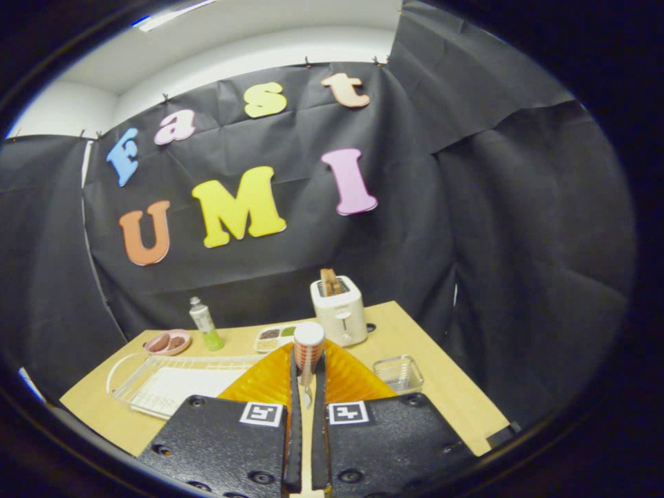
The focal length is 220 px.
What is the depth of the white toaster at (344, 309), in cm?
54.5
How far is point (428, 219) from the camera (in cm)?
79.4
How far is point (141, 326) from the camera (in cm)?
83.7
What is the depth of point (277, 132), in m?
0.761
